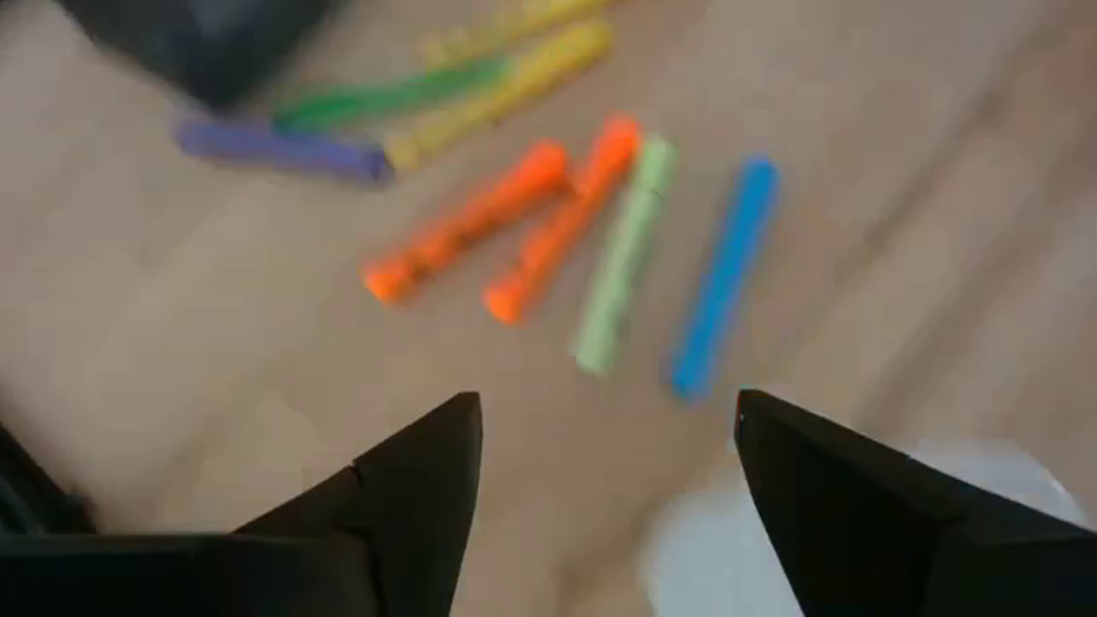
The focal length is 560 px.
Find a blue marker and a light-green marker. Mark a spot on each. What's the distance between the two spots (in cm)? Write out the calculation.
Blue marker: pixel (724, 273), depth: about 27.9 cm
Light-green marker: pixel (624, 254), depth: about 28.7 cm
Offset across the image: about 5.0 cm
Depth offset = 28.7 - 27.9 = 0.8 cm
Distance = sqrt(offset across the image^2 + depth offset^2) = sqrt(5.0^2 + 0.8^2) = 5.1 cm
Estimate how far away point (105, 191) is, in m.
0.318
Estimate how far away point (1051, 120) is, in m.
0.279
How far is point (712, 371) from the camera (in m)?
0.277
